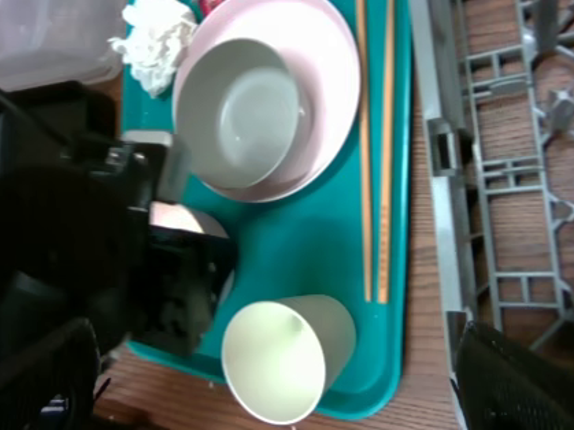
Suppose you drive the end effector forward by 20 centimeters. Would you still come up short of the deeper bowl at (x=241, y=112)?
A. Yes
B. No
A.
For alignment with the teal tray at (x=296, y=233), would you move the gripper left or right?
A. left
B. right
B.
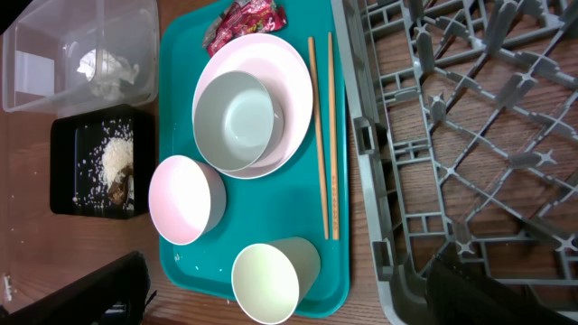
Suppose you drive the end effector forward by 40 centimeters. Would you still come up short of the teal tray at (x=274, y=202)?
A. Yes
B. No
B.
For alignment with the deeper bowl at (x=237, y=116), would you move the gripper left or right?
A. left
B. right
A.
